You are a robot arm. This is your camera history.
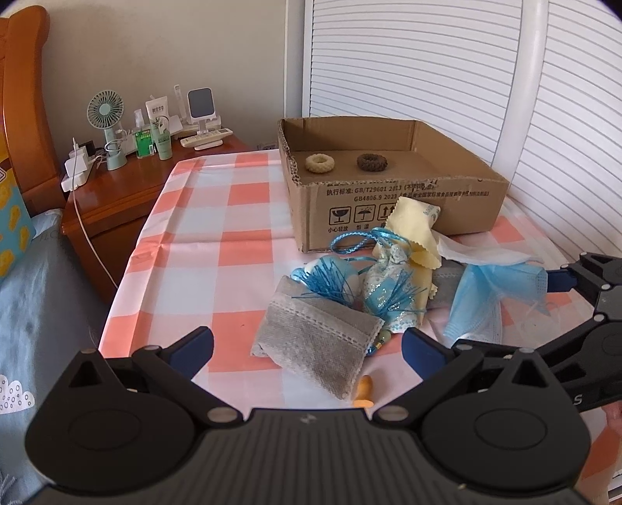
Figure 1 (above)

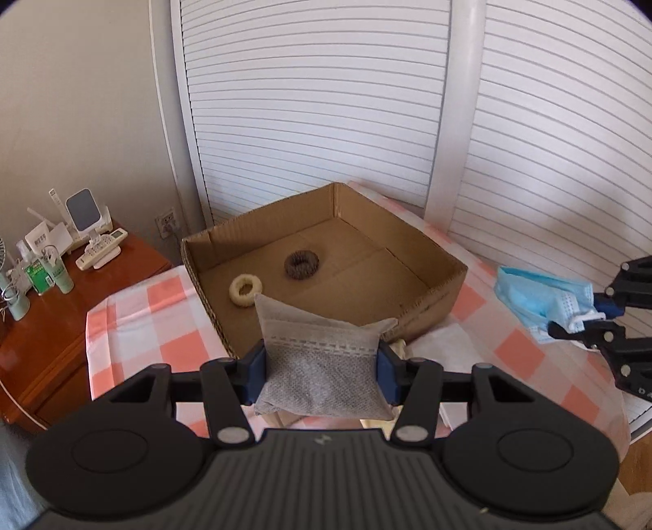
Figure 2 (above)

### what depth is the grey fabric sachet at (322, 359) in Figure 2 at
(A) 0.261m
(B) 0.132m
B

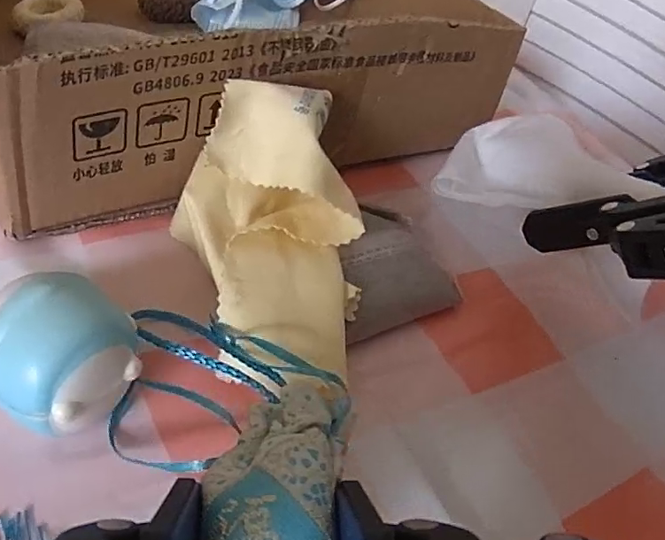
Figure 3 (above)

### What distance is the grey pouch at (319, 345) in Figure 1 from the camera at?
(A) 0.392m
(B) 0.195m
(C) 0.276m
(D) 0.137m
B

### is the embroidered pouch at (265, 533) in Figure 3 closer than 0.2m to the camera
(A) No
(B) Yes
B

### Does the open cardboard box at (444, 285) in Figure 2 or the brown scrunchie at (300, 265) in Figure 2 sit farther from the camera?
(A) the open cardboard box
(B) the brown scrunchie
B

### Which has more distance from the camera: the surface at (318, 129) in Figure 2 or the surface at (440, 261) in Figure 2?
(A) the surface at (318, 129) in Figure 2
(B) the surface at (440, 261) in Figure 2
A

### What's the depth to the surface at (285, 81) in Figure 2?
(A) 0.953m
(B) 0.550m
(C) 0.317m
B

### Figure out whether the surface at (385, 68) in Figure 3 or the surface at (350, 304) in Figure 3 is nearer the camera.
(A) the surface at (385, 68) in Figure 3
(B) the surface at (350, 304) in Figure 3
B

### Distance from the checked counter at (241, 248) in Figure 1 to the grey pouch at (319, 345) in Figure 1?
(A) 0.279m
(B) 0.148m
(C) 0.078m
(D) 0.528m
B

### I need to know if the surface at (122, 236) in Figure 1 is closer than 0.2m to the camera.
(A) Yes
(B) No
B

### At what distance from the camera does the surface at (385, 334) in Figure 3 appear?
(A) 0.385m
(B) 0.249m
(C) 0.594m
B

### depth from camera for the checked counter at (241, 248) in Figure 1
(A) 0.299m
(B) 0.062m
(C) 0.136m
A

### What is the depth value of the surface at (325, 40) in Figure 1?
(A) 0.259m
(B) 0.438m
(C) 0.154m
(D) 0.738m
D

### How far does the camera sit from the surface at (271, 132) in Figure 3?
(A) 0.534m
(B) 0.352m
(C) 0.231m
C

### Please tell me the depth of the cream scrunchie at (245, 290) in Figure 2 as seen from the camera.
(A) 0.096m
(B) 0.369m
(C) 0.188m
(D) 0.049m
B

